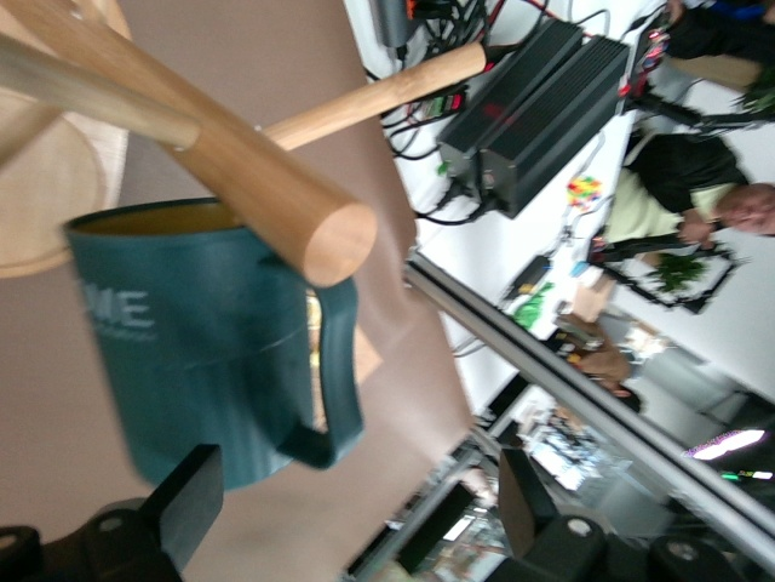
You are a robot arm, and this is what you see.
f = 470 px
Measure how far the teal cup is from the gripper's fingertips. approx. 3.1 in
